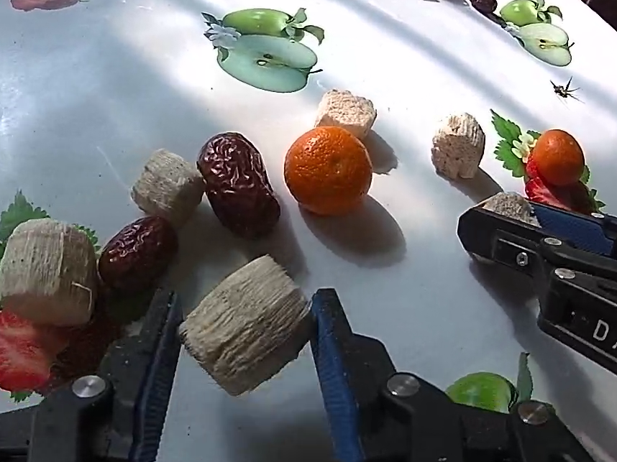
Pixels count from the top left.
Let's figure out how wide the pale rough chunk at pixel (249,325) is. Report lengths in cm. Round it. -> That'd be about 3 centimetres.
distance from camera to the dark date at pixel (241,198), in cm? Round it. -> Looks like 16 centimetres.
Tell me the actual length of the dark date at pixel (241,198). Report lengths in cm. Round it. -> Around 4 centimetres long.
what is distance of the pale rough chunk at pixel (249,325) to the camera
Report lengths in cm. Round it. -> Looks like 11 centimetres.
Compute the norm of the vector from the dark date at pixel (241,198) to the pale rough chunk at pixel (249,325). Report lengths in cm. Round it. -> Around 6 centimetres, point to point.
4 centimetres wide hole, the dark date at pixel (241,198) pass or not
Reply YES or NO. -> YES
